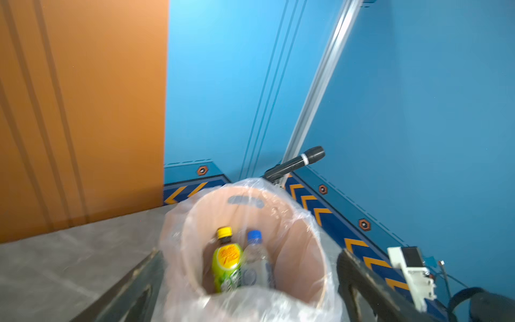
Operator: From the camera's perspective, does the hand sit right or left of the yellow cap @ (224,231)?
Robot: right
Operator: In this gripper-camera shot, is the blue cap @ (254,234) positioned more than 74cm from the fingertips, measured point to point? Return a boolean.
Robot: false
Operator: In the direction the gripper is pointing, would moving 10cm take the fingertips beyond the yellow cap @ (224,231)? Return a boolean.
Robot: false
